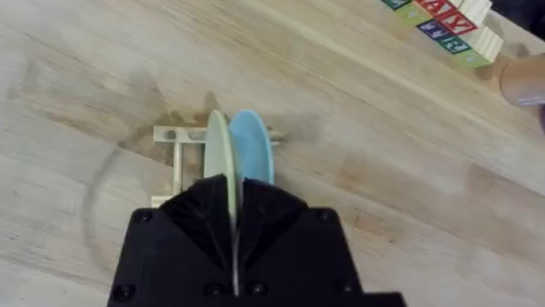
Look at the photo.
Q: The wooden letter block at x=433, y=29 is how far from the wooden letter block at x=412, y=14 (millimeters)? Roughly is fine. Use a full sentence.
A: The vector from the wooden letter block at x=412, y=14 to the wooden letter block at x=433, y=29 has a length of 31 millimeters.
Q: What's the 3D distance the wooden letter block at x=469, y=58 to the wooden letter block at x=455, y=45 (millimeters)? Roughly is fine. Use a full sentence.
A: The distance of the wooden letter block at x=469, y=58 from the wooden letter block at x=455, y=45 is about 26 millimeters.
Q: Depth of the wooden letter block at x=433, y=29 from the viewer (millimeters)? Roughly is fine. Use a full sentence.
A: Relative to the camera, the wooden letter block at x=433, y=29 sits at a depth of 408 millimeters.
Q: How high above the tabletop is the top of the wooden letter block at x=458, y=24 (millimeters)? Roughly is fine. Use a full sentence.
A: Measured up from the tabletop, the highest point of the wooden letter block at x=458, y=24 is at 51 millimeters.
